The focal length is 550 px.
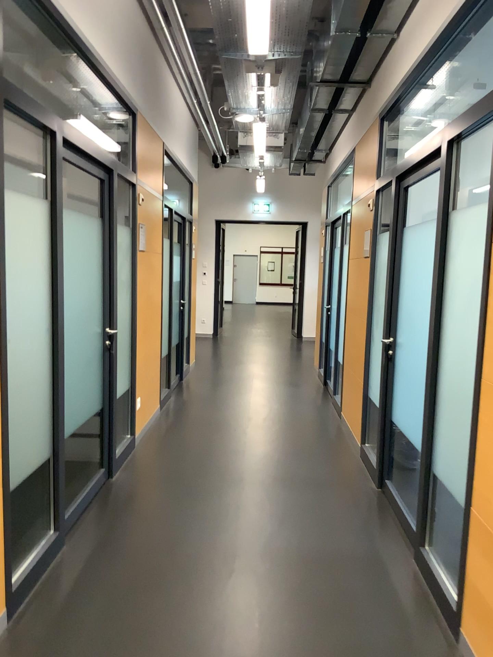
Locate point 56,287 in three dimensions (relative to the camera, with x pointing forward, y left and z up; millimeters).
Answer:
(2510, 875, 179)

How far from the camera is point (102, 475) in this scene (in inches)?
141

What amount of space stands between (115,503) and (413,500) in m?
1.77

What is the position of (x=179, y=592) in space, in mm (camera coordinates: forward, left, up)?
(2445, 303, -1189)

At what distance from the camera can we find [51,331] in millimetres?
2486

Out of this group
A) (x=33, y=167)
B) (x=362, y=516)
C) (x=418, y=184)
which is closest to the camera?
(x=33, y=167)

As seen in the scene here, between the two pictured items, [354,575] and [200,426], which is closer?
[354,575]

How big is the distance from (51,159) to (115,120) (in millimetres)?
1381

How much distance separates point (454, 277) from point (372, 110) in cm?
212

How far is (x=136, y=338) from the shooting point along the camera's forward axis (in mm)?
4383

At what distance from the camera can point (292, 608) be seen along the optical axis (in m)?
2.36

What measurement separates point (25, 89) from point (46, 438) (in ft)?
4.97

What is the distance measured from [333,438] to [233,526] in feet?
6.00

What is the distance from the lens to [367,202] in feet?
13.8

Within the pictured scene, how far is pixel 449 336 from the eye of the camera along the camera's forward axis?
2471mm

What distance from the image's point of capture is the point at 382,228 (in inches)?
150

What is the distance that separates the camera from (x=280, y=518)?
3197mm

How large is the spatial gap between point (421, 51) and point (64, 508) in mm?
3033

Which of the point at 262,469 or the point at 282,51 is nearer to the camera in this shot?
the point at 262,469

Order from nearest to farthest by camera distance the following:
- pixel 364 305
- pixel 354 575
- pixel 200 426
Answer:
pixel 354 575 < pixel 364 305 < pixel 200 426

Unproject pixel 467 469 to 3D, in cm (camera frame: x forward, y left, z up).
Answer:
(210, -84, -55)

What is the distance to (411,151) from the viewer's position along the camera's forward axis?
312cm

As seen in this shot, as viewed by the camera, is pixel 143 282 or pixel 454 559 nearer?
pixel 454 559
